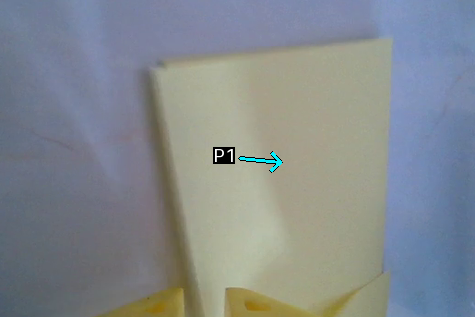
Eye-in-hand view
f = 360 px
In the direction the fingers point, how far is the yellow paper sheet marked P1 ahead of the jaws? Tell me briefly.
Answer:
About 3.4 cm along the axis.
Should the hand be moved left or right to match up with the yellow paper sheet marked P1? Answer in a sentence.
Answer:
I'm going with right.
